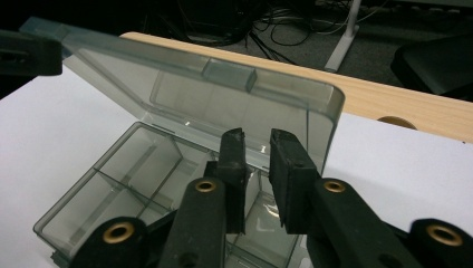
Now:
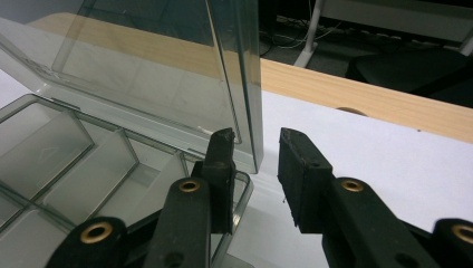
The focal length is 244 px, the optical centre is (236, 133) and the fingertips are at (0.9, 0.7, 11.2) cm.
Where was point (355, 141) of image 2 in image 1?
[399, 152]
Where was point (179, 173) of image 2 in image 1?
[256, 187]
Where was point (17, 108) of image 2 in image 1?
[130, 133]
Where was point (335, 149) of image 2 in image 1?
[379, 159]
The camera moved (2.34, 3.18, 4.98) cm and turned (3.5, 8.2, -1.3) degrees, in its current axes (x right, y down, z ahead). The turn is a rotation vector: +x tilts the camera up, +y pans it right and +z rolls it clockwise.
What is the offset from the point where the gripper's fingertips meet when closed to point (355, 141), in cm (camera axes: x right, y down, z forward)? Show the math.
Same point in image 1: (399, 152)
Lens distortion: small
Without the rotation = (399, 152) rotated by (-3.5, -8.2, 1.3) degrees = (353, 168)
Disparity in y = 168 - 141 = 27 px
Pixels from centre = 168 - 133 = 35 px
Depth = (focal length * move down - pixels from centre * move ahead) / disparity = (244 * 3.18 - 35 * 4.98) / 27 = (775.92 - 174.3) / 27 = 601.62 / 27 = 22.3 cm
Right of the camera = (x - centre x) * depth / focal length = (355 - 236) * 22.3 / 244 = 10.9 cm
Down from the camera = (y - centre y) * depth / focal length = (141 - 133) * 22.3 / 244 = 0.7 cm
From the fingertips = (right, down, depth) - fingertips = (10.9, 0.7, 22.3) - (0.9, 0.7, 11.2) = (10.0, 0.0, 11.1) cm
Would closing now pinch that exact spot? no
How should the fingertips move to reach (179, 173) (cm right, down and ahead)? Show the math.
Same point in image 1: (256, 187)
Lens distortion: small
Without the rotation = (256, 187) rotated by (-3.5, -8.2, 1.3) degrees = (220, 203)
Disparity in x = 220 - 179 = 41 px
Pixels from centre = 220 - 236 = -16 px
Depth = (focal length * move right - pixels from centre * move ahead) / disparity = (244 * 2.34 - (-16) * 4.98) / 41 = (570.96 - (-79.68)) / 41 = 650.64 / 41 = 15.9 cm
Right of the camera = (x - centre x) * depth / focal length = (179 - 236) * 15.9 / 244 = -3.7 cm
Down from the camera = (y - centre y) * depth / focal length = (173 - 133) * 15.9 / 244 = 2.6 cm
From the fingertips = (right, down, depth) - fingertips = (-3.7, 2.6, 15.9) - (0.9, 0.7, 11.2) = (-4.6, 1.9, 4.7) cm
Would closing now pinch that exact spot? no
